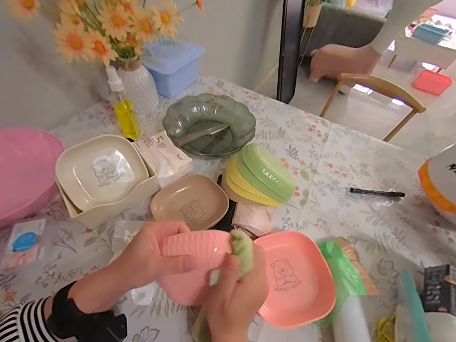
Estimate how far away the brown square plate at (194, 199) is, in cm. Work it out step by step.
Edge pixels: (150, 203), (228, 203)
True span parallel to the image plane ~ 16.5 cm
Span in the image = 228 - 150 = 78 px
Focal length ~ 210 px
Depth = focal length * true span / span in the image = 210 * 16.5 / 78 = 44.4 cm
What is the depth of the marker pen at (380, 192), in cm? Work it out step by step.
Edge pixels: (349, 190), (405, 195)
True span parallel to the image plane ~ 14.0 cm
Span in the image = sqrt((405 - 349)**2 + (195 - 190)**2) = 56 px
Depth = focal length * true span / span in the image = 210 * 14.0 / 56 = 52.5 cm
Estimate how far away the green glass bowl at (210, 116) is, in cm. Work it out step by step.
Edge pixels: (162, 125), (255, 125)
True span parallel to the image plane ~ 26.4 cm
Span in the image = 255 - 162 = 93 px
Depth = focal length * true span / span in the image = 210 * 26.4 / 93 = 59.6 cm
